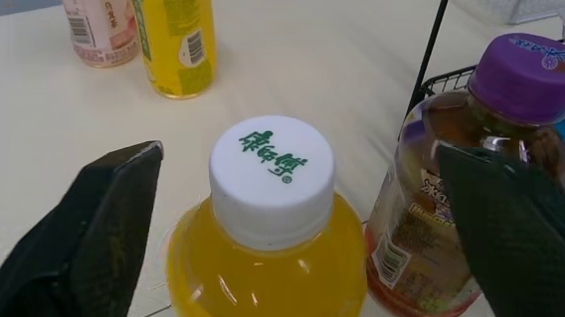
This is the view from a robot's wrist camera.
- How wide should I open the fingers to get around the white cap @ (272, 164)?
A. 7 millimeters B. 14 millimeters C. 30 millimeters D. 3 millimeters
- C.
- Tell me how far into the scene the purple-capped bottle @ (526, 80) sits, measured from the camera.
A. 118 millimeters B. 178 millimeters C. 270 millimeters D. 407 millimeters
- A.
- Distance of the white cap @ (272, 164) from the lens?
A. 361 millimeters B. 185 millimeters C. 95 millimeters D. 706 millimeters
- C.
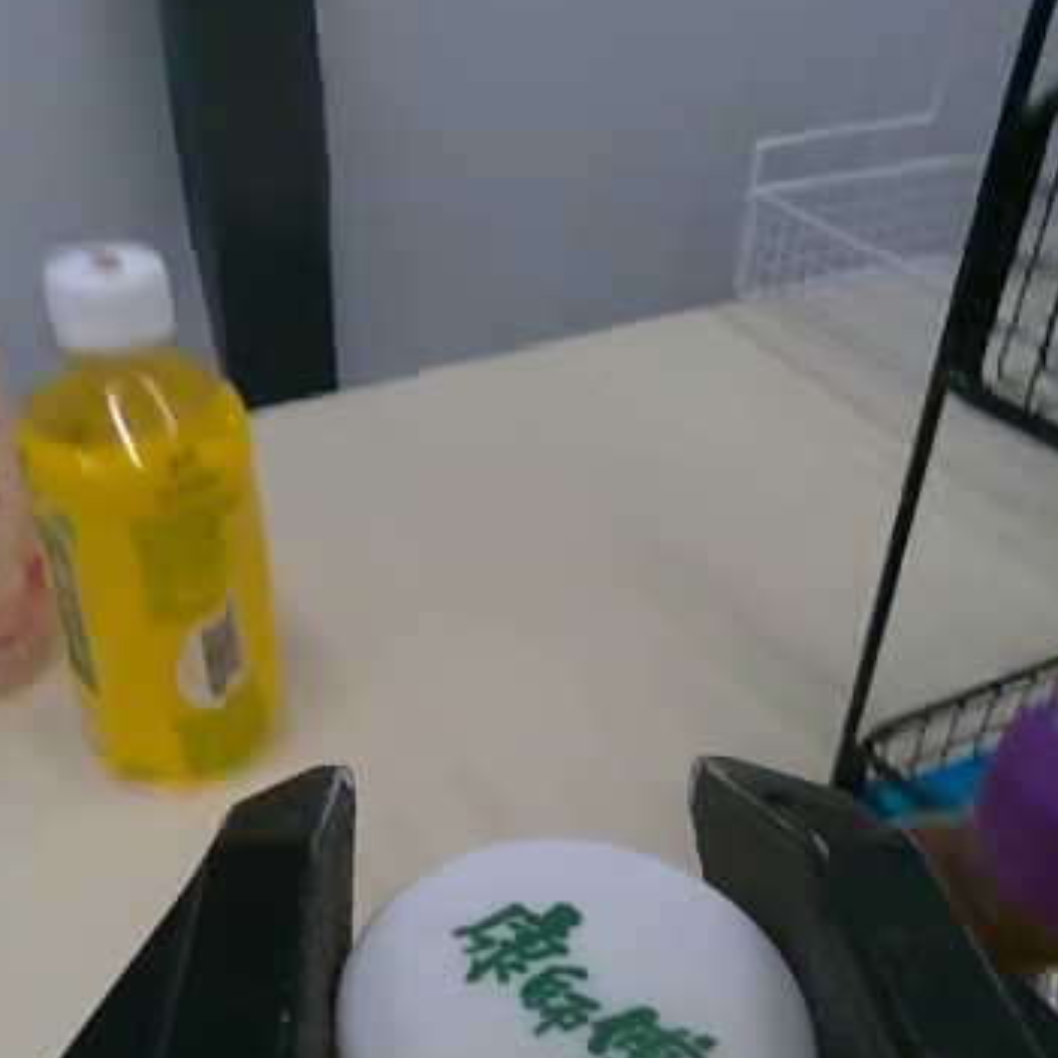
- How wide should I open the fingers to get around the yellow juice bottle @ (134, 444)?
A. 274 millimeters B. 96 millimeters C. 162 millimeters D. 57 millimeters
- D.
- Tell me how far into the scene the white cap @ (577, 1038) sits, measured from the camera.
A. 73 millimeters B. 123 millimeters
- A.
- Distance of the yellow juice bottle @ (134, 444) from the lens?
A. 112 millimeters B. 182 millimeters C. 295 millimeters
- C.
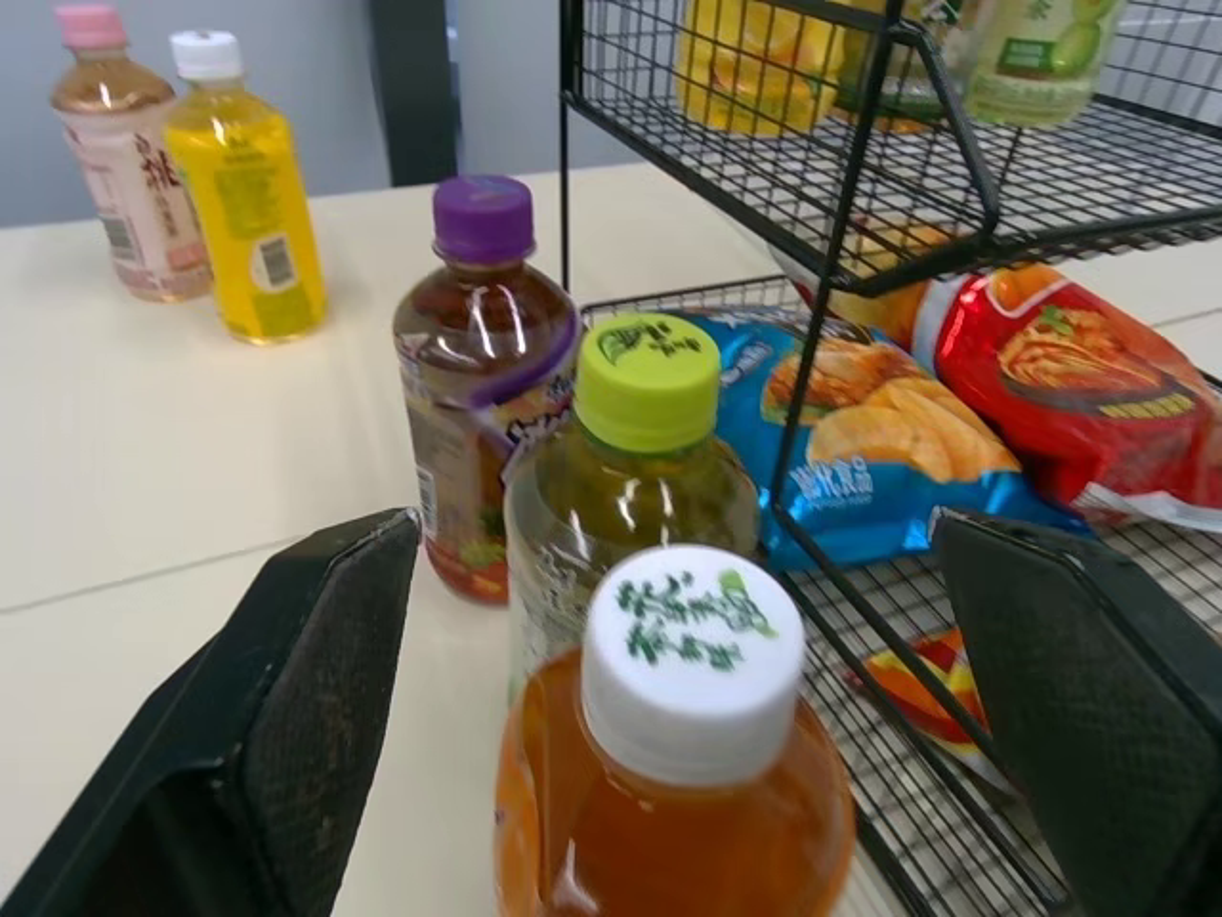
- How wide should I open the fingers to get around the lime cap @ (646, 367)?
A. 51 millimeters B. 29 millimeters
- B.
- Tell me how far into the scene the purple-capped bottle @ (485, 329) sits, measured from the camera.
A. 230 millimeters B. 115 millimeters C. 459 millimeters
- A.
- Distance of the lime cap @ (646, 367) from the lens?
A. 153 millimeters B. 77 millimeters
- A.
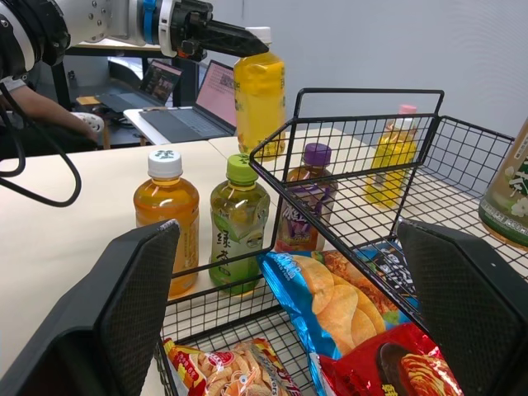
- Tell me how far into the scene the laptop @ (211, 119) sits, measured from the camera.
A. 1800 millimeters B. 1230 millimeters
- B.
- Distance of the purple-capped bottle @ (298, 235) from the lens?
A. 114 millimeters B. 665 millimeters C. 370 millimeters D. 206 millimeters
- C.
